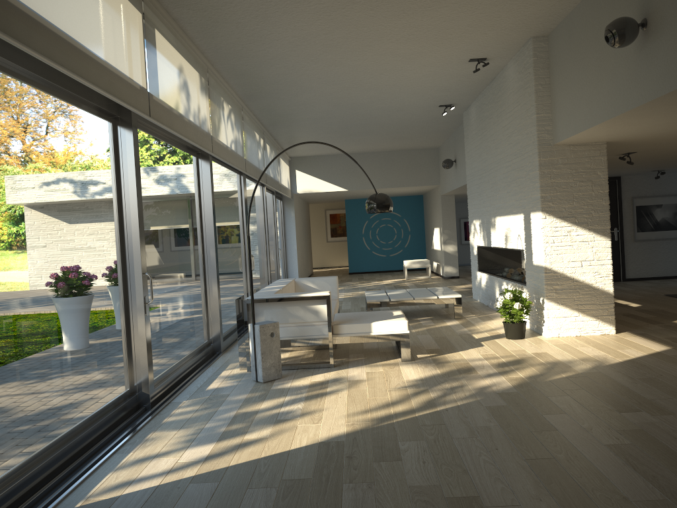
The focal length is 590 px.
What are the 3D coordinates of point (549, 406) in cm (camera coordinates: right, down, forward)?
(134, 102, 374)

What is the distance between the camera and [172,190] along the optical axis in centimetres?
518

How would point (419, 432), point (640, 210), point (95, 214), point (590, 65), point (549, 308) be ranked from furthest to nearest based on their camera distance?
point (640, 210) → point (549, 308) → point (590, 65) → point (95, 214) → point (419, 432)

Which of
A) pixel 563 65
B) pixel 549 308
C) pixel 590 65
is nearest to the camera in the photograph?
pixel 590 65

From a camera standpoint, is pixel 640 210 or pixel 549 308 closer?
pixel 549 308

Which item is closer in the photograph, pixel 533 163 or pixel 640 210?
pixel 533 163

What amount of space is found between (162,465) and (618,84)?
4.09 meters

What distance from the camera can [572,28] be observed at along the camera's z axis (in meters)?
5.27

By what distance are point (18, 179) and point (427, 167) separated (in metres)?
11.4

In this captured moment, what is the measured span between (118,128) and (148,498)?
2597 millimetres

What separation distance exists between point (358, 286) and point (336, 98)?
229 inches

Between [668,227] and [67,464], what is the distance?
10.9 metres

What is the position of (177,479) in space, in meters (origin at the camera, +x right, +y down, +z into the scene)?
(-0.80, 1.16, 2.91)

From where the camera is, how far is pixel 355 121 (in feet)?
32.1

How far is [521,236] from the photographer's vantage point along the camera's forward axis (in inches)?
262

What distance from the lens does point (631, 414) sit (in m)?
3.49

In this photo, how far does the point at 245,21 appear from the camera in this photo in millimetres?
5051

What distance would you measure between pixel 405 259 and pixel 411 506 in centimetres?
1474

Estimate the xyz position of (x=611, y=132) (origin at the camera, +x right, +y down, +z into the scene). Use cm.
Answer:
(248, -103, 532)

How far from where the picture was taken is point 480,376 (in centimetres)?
460

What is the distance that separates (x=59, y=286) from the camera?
3.30 m

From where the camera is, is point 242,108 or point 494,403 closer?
point 494,403

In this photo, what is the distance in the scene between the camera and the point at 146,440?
352 cm
